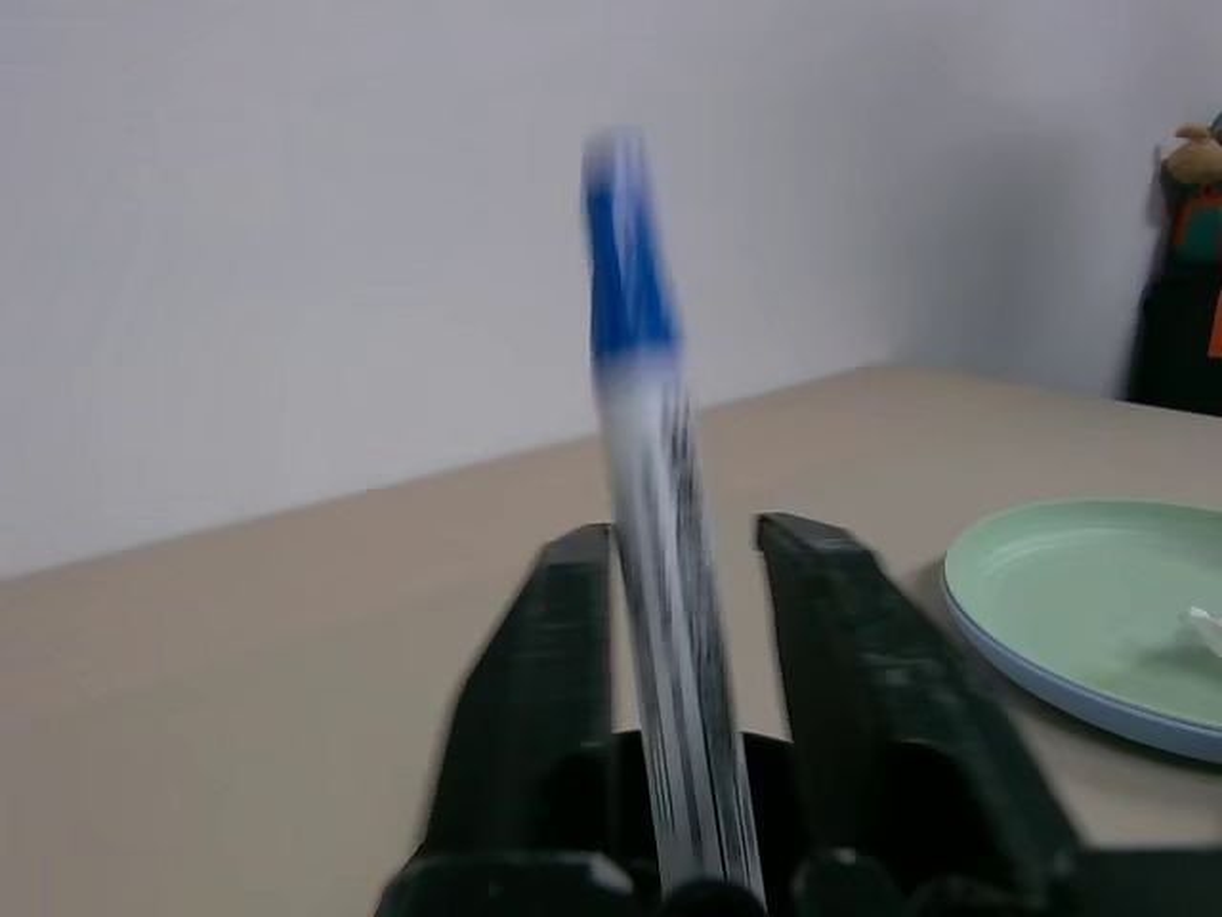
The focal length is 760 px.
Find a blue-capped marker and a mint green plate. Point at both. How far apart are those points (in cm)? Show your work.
Blue-capped marker: at (694, 744), depth ~ 10.3 cm
Mint green plate: at (1072, 593), depth ~ 37.5 cm
Difference in the image plane ~ 22.2 cm
Depth difference = 37.5 - 10.3 = 27.2 cm
Distance = sqrt(difference in the image plane**2 + depth difference**2) = sqrt(22.2**2 + 27.2**2) = 35.1 cm
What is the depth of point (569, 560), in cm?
9.6
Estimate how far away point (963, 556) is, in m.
0.40
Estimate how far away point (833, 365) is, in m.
0.87
